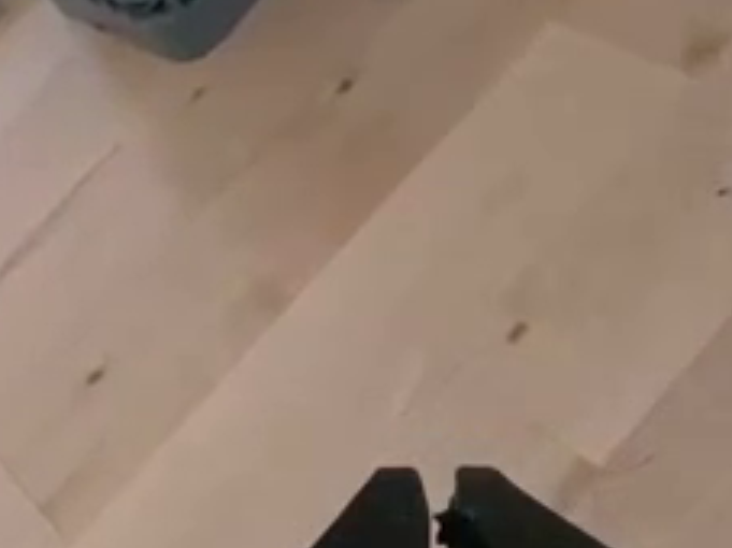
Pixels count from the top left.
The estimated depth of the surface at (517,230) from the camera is 0.268 metres.
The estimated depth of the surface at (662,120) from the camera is 0.271 metres.
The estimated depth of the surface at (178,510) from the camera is 0.259 metres.
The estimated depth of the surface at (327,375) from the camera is 0.265 metres.
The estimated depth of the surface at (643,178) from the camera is 0.264 metres.
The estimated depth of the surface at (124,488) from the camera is 0.268 metres.
